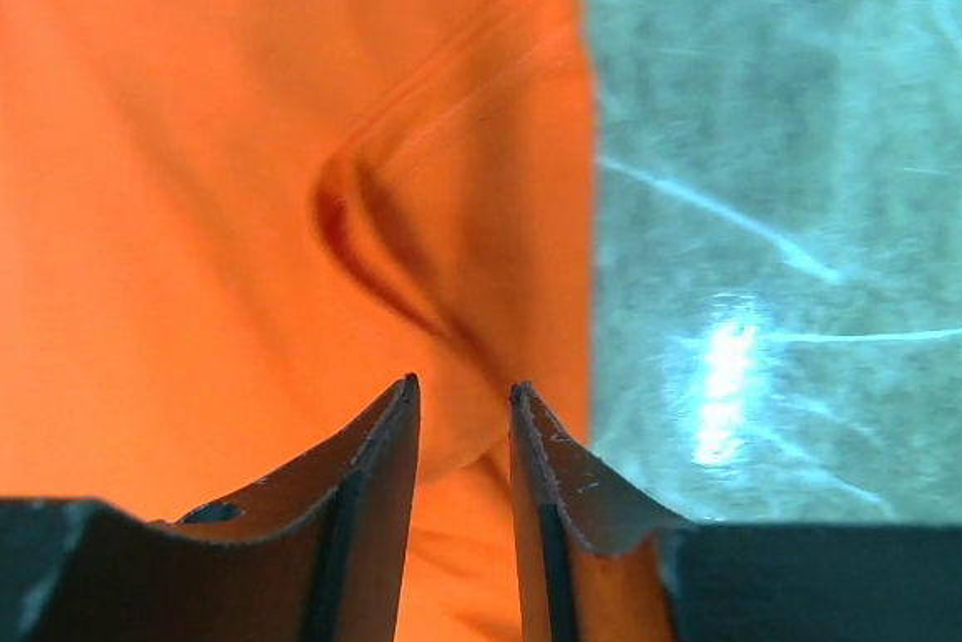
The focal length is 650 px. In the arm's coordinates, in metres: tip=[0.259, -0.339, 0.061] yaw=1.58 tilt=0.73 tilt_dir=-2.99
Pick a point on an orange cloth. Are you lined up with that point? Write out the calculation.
Orange cloth: pixel (276, 157)
Where the gripper would land if it went straight down: (488, 357)
Offset right in the picture ≈ -0.063 m
Offset up in the picture ≈ 0.058 m
Picture right, in the arm's axes = (cos(yaw), sin(yaw)) = (cos(1.58), sin(1.58)) = (-0.009, 1.000)
Picture up, in the arm's axes = (-sin(yaw), cos(yaw)) = (-1.000, -0.009)
Move = offset right × picture right + offset up × picture up = -0.063 × (-0.009, 1.000) + 0.058 × (-1.000, -0.009) = (-0.057, -0.064) m
Target = tip + move = (0.259, -0.339) + (-0.057, -0.064) = (0.202, -0.403) m
Distance to move = √((-0.057)² + (-0.064)²) = 0.086 m
Lined up (within 0.02 m)? 0.086 ≥ 0.02, so no
